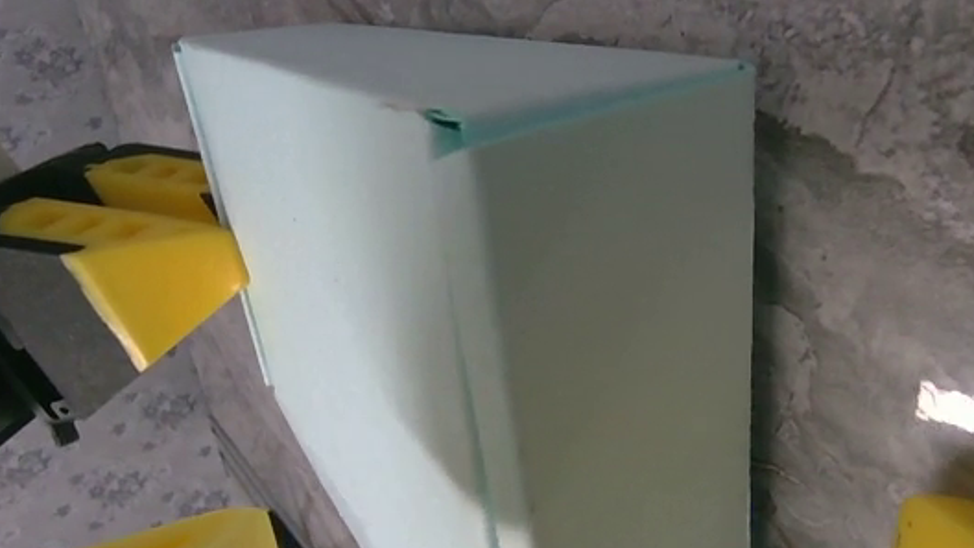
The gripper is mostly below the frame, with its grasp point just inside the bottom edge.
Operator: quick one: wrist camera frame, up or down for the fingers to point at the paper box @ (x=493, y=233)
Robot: Up.
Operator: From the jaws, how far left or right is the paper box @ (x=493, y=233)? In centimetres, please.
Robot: Left 1cm.
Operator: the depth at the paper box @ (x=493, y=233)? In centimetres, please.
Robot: 7cm.
